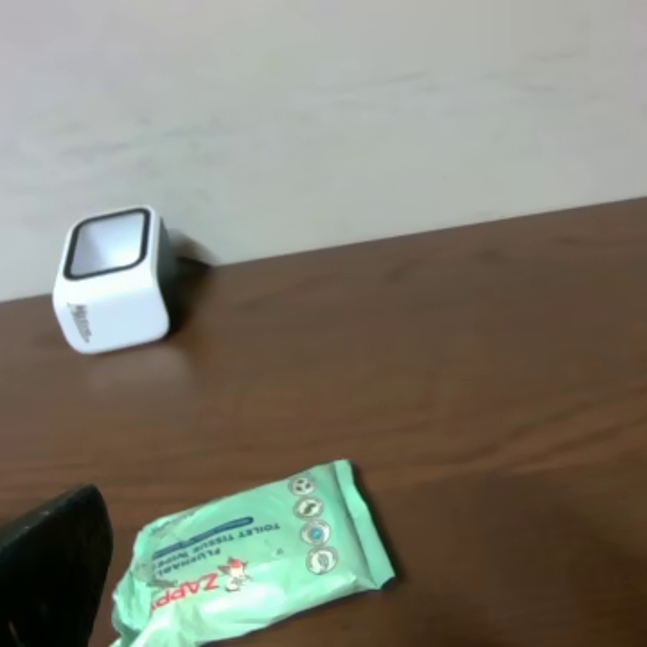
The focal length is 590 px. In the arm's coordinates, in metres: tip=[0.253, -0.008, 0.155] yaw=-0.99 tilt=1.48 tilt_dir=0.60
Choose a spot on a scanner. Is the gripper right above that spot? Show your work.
Scanner: at (114, 277)
Spot straight below the gripper: below the picture
Offset right in the picture ≈ -0.246 m
Offset up in the picture ≈ 0.358 m
Picture right, in the arm's axes = (cos(yaw), sin(yaw)) = (cos(-0.99), sin(-0.99)) = (0.549, -0.836)
Picture up, in the arm's axes = (-sin(yaw), cos(yaw)) = (0.836, 0.549)
Move = offset right × picture right + offset up × picture up = -0.246 × (0.549, -0.836) + 0.358 × (0.836, 0.549) = (0.164, 0.402) m
Goal = tip + move = (0.253, -0.008) + (0.164, 0.402) = (0.417, 0.394) m
Distance to move = √(0.164² + 0.402²) = 0.434 m
Lined up (within 0.02 m)? 0.434 ≥ 0.02, so no
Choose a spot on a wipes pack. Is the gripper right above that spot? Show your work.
Wipes pack: at (257, 556)
Spot straight below the gripper: below the picture
Offset right in the picture ≈ -0.086 m
Offset up in the picture ≈ 0.109 m
Picture right, in the arm's axes = (cos(yaw), sin(yaw)) = (cos(-0.99), sin(-0.99)) = (0.549, -0.836)
Picture up, in the arm's axes = (-sin(yaw), cos(yaw)) = (0.836, 0.549)
Move = offset right × picture right + offset up × picture up = -0.086 × (0.549, -0.836) + 0.109 × (0.836, 0.549) = (0.044, 0.132) m
Goal = tip + move = (0.253, -0.008) + (0.044, 0.132) = (0.297, 0.124) m
Distance to move = √(0.044² + 0.132²) = 0.139 m
Lined up (within 0.02 m)? 0.139 ≥ 0.02, so no
